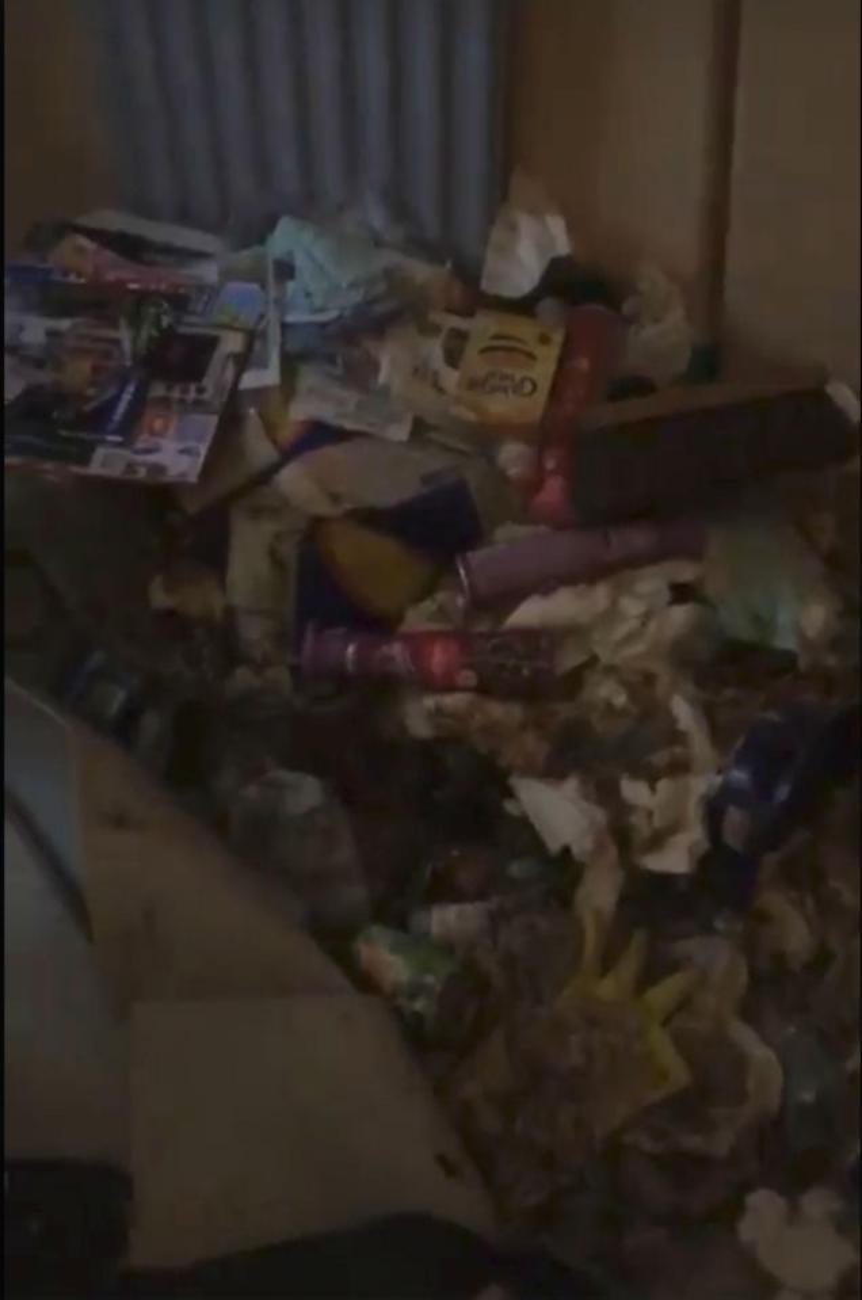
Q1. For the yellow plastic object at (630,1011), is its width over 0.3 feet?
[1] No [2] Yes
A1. 2

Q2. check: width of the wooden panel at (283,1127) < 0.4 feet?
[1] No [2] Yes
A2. 1

